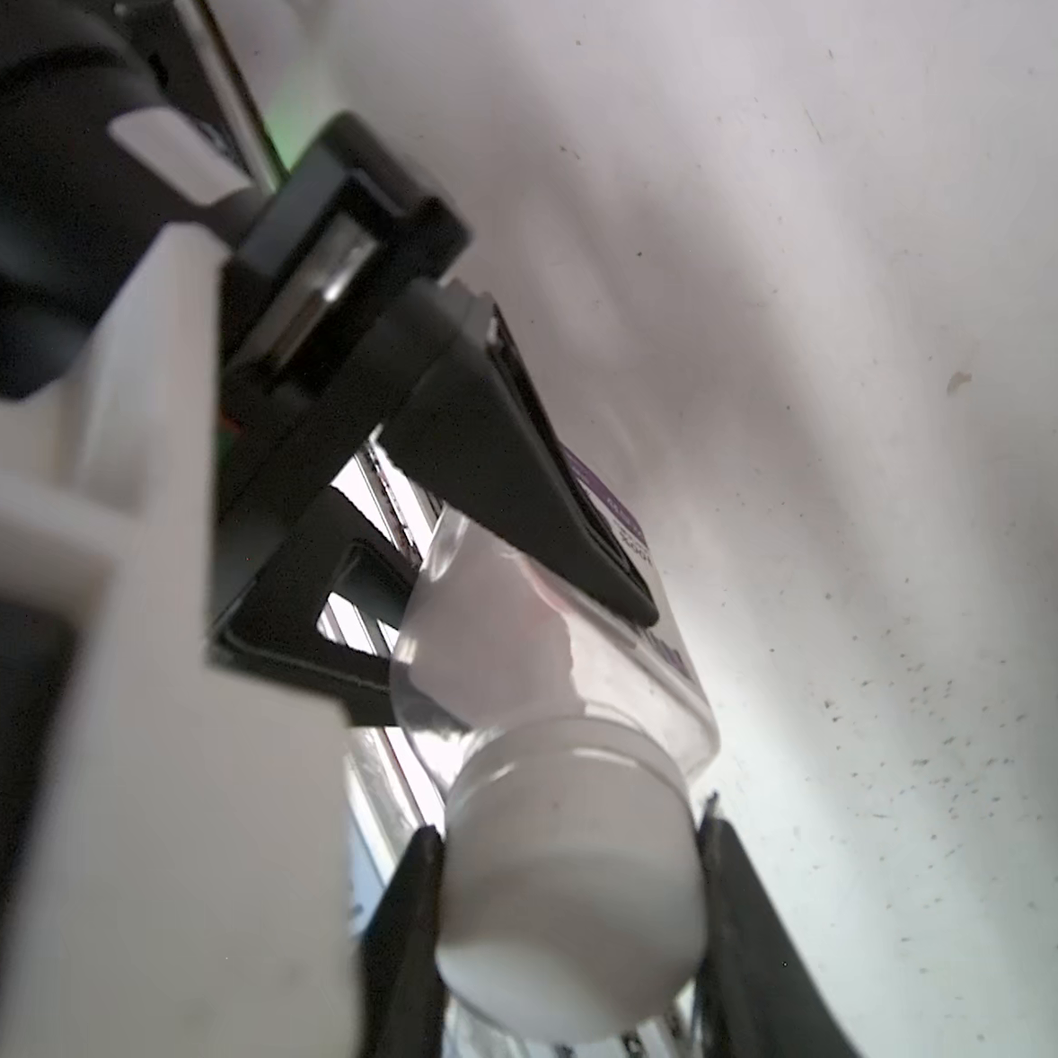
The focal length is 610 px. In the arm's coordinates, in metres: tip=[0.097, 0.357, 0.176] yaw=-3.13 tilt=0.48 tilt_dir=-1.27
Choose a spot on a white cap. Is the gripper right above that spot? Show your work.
White cap: at (571, 923)
Spot straight below the gripper: (576, 856)
Error right in the image ≈ 0.001 m
Error up in the image ≈ -0.001 m
Image right, in the arm's axes = (cos(yaw), sin(yaw)) = (cos(-3.13), sin(-3.13)) = (-1.000, -0.012)
Image up, in the arm's axes = (-sin(yaw), cos(yaw)) = (0.012, -1.000)
Move = error right × image right + error up × image up = 0.001 × (-1.000, -0.012) + (-0.001) × (0.012, -1.000) = (-0.001, 0.001) m
Target = tip + move = (0.097, 0.357) + (-0.001, 0.001) = (0.096, 0.358) m
Length of the move = √((-0.001)² + 0.001²) = 0.001 m
Lined up (within 0.02 m)? 0.001 < 0.02, so yes
